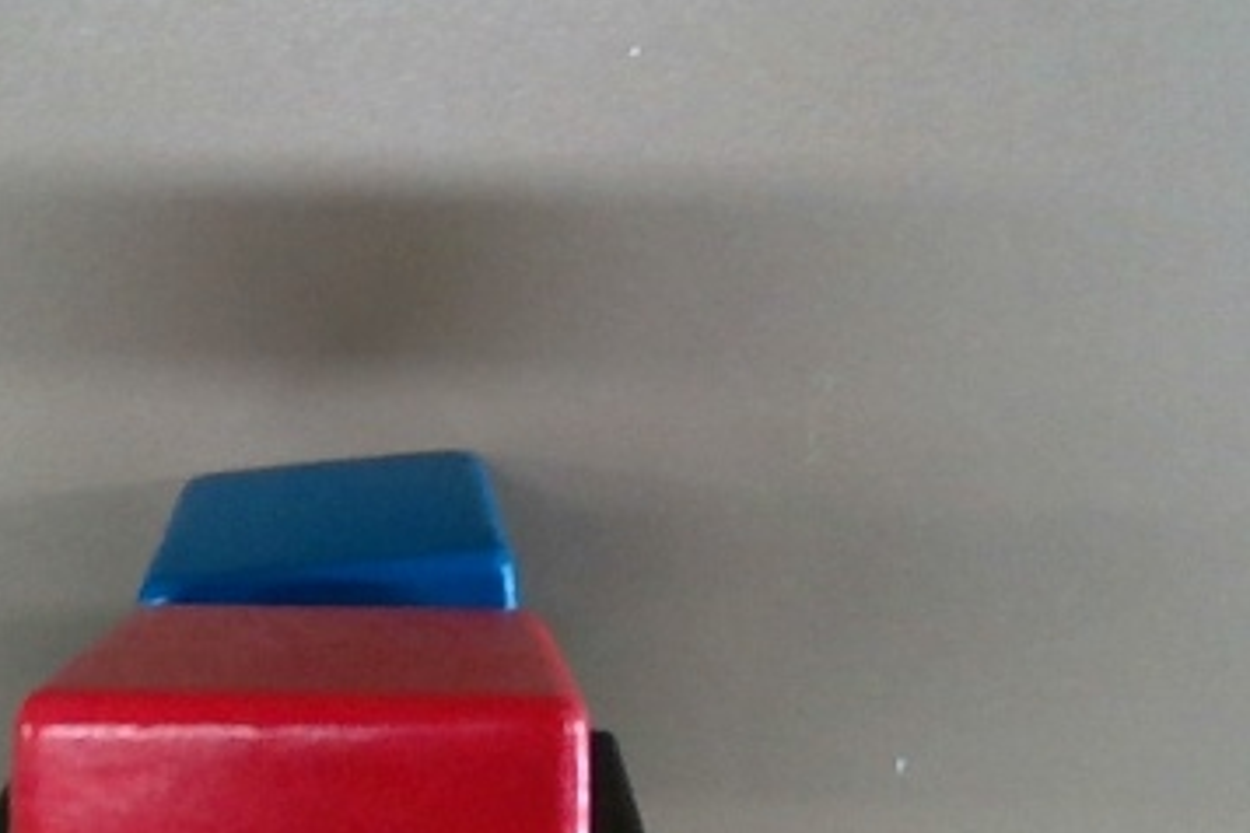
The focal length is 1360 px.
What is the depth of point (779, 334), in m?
0.221
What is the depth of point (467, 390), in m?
0.220
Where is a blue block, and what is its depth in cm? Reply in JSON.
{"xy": [372, 530], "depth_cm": 18.9}
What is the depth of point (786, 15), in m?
0.212
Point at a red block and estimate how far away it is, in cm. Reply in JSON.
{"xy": [302, 820], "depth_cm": 11.4}
